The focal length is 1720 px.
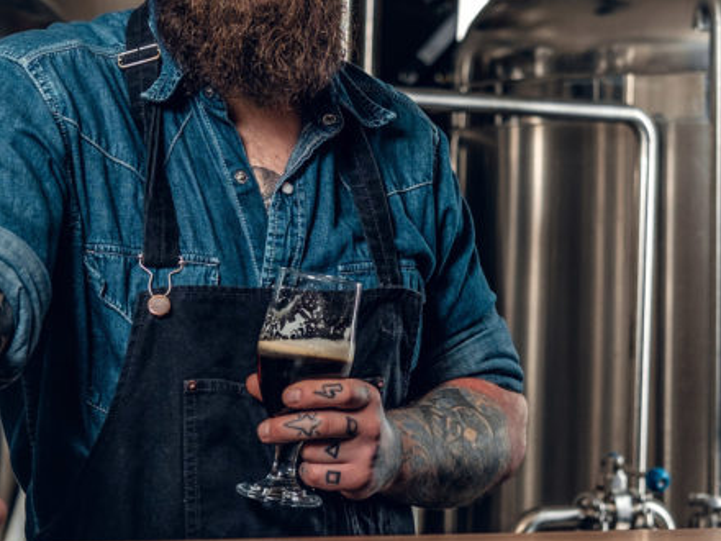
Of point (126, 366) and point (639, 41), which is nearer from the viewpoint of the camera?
point (126, 366)

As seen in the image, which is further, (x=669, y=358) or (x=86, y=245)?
(x=669, y=358)

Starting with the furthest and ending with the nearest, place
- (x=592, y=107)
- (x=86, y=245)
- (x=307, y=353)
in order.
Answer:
(x=592, y=107) > (x=86, y=245) > (x=307, y=353)

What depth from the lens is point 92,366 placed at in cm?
163

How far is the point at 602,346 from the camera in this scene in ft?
10.0

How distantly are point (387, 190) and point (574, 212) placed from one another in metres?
1.38

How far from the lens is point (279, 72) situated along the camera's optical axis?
1724mm

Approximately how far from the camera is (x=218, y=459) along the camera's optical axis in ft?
5.20

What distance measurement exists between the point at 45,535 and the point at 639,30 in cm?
175

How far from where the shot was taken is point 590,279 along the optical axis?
3.09 meters

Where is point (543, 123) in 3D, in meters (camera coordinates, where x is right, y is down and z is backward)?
(0.34, -0.27, -3.17)

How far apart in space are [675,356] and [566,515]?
1.24 ft

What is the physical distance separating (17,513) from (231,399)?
1.92 metres

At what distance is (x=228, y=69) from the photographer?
1712 millimetres

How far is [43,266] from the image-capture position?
60.3 inches

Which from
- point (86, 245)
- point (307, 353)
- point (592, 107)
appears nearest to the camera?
point (307, 353)

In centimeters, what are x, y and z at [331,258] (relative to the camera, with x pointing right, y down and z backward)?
(-3, -1, -172)

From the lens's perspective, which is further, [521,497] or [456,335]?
[521,497]

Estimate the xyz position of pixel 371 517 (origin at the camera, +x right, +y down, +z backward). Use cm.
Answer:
(1, 23, -166)

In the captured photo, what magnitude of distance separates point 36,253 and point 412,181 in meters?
0.44

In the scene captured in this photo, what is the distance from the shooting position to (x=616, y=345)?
304cm

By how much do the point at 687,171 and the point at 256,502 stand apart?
158cm

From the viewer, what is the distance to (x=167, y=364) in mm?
1593
